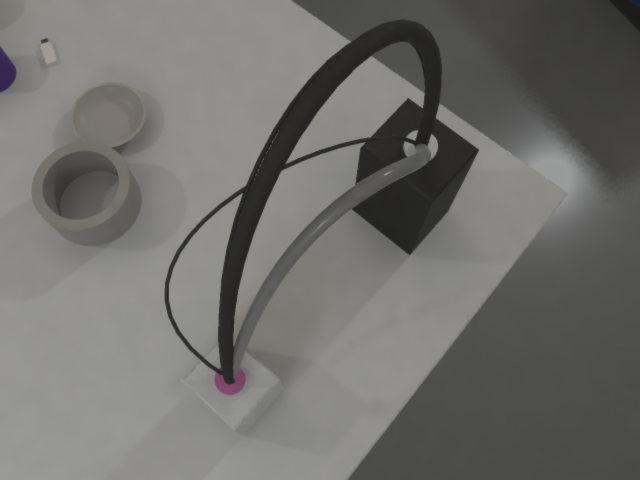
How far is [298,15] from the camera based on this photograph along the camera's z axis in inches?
30.95

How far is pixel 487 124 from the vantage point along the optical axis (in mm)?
1650

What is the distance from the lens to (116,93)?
2.421 ft

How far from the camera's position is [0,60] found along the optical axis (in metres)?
0.718

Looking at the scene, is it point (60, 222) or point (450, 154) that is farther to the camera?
point (60, 222)

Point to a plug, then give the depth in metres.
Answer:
(48, 52), 0.759 metres

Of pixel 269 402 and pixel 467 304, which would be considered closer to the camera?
pixel 269 402

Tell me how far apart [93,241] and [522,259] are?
1.110 metres

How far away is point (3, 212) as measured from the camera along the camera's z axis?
0.697m

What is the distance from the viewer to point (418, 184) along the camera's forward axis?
0.555 metres

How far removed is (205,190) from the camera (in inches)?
27.86

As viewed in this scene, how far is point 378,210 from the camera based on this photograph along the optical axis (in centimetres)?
64.8

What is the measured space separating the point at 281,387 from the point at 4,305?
0.972ft

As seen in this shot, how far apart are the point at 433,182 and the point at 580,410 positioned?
106.2cm

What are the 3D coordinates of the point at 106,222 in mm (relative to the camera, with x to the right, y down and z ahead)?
(-211, -17, 647)

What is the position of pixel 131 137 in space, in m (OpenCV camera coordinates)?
(-0.204, -0.111, 0.710)

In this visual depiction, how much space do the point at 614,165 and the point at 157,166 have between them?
127.7 cm

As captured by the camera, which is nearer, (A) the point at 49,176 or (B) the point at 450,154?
(B) the point at 450,154
